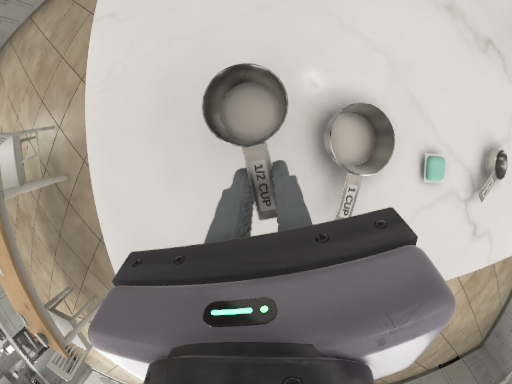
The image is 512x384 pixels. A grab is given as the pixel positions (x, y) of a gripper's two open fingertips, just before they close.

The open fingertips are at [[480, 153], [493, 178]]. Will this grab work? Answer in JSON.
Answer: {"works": false, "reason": "blocked"}

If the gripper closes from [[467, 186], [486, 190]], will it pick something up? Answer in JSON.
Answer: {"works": true}

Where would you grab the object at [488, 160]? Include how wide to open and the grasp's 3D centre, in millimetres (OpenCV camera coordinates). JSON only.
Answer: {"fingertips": [[473, 178], [478, 200]], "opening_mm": 50, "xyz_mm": [394, -4, 252]}

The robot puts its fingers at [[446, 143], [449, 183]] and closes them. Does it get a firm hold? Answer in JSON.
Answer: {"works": false, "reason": "misses"}

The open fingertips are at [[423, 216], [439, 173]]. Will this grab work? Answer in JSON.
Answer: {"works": false, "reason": "finger_hits_object"}

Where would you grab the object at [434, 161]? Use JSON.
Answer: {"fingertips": [[427, 188], [434, 147]]}

